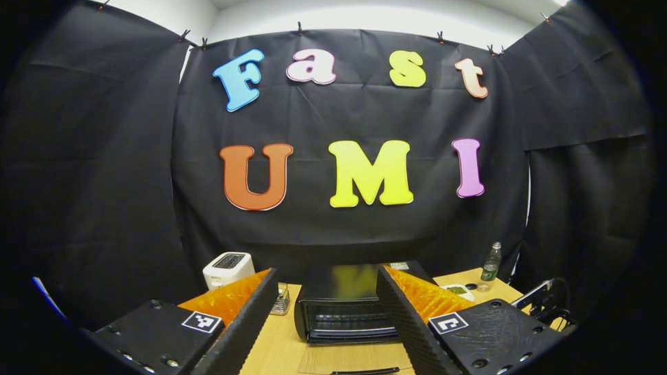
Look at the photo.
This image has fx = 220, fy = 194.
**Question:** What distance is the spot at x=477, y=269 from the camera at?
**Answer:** 717 mm

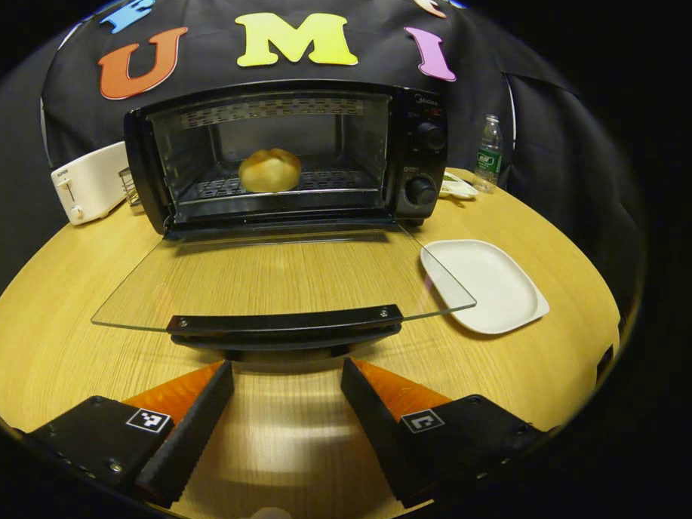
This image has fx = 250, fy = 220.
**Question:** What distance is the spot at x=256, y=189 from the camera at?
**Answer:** 232 mm

